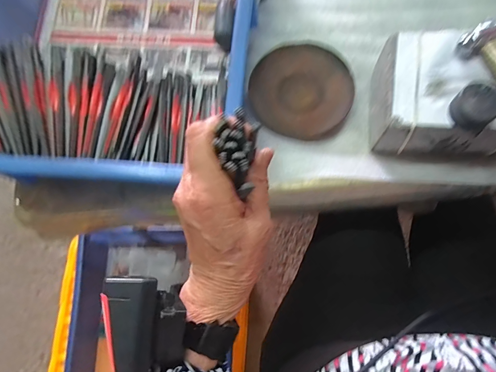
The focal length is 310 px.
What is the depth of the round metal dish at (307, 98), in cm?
35.0
